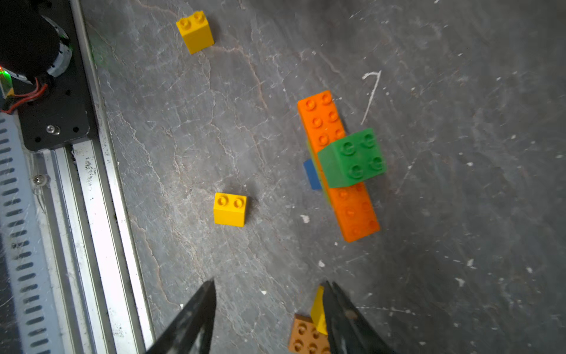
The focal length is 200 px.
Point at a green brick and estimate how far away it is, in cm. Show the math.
Position in the image: (350, 159)
Opposite edges: (342, 138), (360, 182)
Span in the image = √((360 - 342)² + (182 - 138)²) = 48 px
Real span ≈ 3.2 cm
Depth = focal length × real span / span in the image = 200 × 3.2 / 48 = 13.3 cm
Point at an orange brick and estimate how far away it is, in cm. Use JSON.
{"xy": [350, 202], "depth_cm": 17.6}
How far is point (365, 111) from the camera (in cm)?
24.9
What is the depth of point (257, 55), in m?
0.25
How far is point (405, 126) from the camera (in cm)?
25.1
